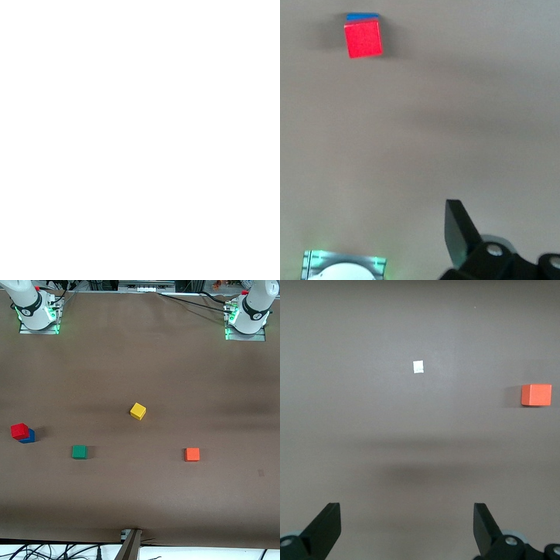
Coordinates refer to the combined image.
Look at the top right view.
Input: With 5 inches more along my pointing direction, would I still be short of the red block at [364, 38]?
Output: yes
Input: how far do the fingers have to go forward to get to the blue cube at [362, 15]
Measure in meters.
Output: ~0.324 meters
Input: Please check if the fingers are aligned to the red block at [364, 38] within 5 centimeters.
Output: no
